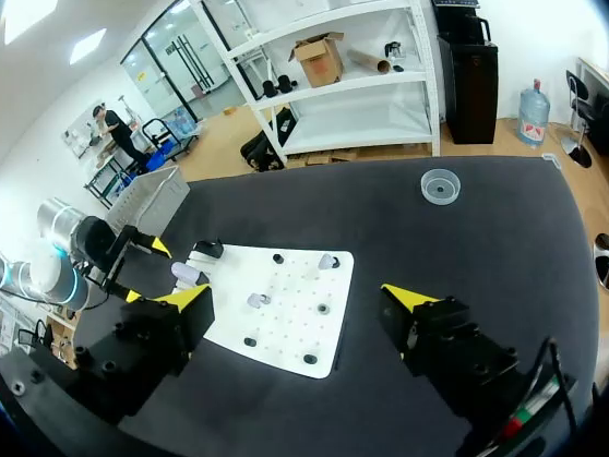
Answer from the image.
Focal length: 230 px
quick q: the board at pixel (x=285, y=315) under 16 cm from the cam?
no
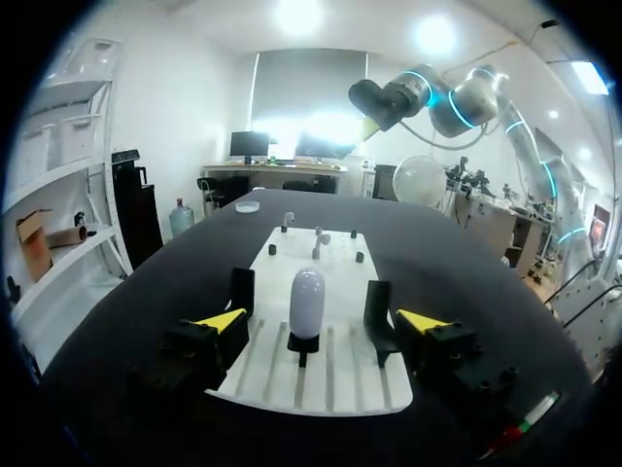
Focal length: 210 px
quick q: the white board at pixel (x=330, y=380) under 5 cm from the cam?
no
